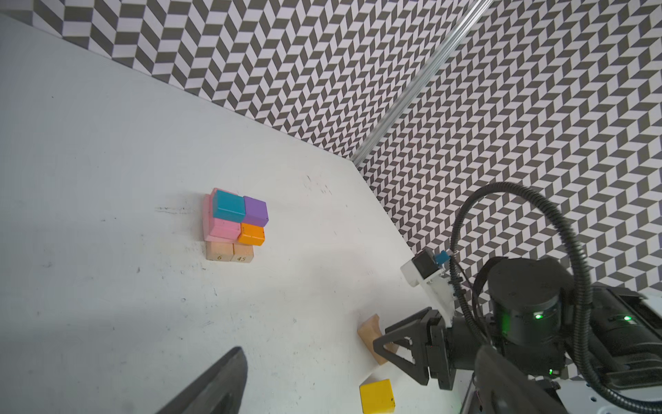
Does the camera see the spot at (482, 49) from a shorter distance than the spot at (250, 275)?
No.
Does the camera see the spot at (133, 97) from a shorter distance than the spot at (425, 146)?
Yes.
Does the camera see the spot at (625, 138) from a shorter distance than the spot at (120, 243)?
No.
